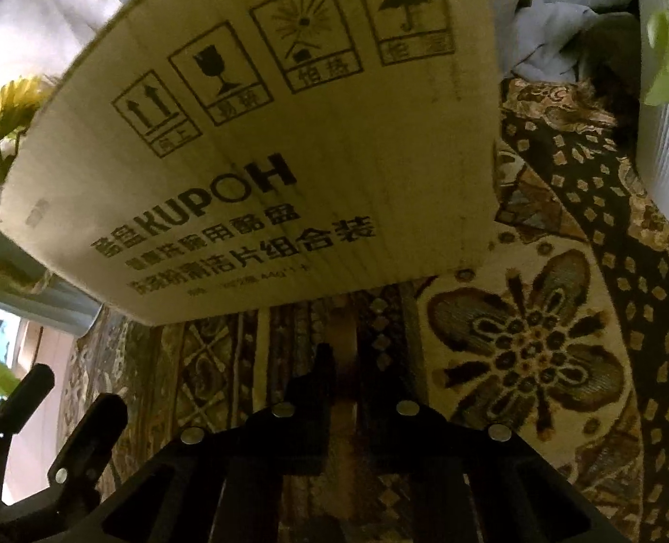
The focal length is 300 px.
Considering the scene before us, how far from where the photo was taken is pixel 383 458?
0.061m

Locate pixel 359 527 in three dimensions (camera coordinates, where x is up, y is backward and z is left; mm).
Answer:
(-107, -91, -9)

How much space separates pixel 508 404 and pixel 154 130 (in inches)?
6.02

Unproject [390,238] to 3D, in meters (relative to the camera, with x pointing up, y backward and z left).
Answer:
(0.012, -0.109, -0.020)

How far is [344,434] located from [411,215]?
91 mm

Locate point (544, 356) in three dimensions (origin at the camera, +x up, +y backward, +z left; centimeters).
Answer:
(-3.7, -10.1, -8.9)

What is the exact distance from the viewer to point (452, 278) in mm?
135

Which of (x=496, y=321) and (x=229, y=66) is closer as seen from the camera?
(x=229, y=66)

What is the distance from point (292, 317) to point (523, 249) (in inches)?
4.92

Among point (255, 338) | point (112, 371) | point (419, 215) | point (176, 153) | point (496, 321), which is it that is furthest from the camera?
point (112, 371)

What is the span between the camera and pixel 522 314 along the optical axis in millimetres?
114

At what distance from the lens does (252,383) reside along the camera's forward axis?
14.4 centimetres

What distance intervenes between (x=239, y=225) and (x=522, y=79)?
0.772 feet

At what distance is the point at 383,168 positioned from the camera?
0.258ft

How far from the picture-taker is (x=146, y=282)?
5.16 inches

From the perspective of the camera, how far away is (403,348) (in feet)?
0.418

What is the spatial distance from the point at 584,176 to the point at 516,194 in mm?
55

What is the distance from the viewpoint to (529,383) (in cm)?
9.8

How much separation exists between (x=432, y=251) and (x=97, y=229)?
139mm

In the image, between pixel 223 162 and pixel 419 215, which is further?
pixel 419 215

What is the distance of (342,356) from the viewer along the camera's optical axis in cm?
10.3

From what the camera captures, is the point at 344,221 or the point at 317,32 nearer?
the point at 317,32

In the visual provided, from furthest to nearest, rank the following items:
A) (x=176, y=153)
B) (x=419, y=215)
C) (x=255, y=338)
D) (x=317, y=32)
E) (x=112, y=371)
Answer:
(x=112, y=371) > (x=255, y=338) > (x=419, y=215) > (x=176, y=153) > (x=317, y=32)
